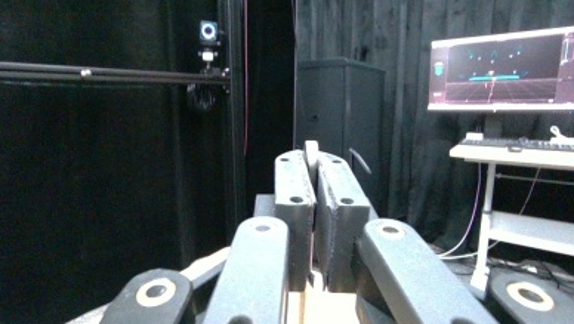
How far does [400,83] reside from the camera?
198.7 centimetres

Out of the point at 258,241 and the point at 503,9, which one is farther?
the point at 503,9

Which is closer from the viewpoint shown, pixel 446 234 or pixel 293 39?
pixel 293 39

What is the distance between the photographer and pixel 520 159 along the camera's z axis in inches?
46.82

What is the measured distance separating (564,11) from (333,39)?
47.92 inches

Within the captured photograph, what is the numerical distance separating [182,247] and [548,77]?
1833mm

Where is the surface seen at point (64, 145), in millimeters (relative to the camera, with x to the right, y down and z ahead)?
(-772, -57, 1091)

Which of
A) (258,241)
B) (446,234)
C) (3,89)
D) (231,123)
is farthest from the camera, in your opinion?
(446,234)

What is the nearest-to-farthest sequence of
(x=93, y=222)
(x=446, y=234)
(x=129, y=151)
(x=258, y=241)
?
(x=258, y=241) < (x=93, y=222) < (x=129, y=151) < (x=446, y=234)

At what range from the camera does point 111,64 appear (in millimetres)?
1204

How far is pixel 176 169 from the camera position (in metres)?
1.47

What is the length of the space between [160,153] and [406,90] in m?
1.48

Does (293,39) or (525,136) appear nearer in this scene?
(293,39)

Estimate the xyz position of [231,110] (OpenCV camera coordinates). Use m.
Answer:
(-0.268, -0.250, 1.543)

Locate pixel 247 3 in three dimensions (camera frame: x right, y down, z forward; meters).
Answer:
(-0.186, -0.747, 1.496)

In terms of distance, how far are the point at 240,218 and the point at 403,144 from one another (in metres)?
1.13

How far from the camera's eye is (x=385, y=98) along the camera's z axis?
6.737 feet

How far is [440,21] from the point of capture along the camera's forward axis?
184.8 centimetres

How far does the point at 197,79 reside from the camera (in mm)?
1394

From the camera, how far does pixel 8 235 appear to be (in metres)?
0.99

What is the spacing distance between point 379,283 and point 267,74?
1.51 meters

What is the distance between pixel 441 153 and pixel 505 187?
36.4 centimetres

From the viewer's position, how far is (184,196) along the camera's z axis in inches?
59.73
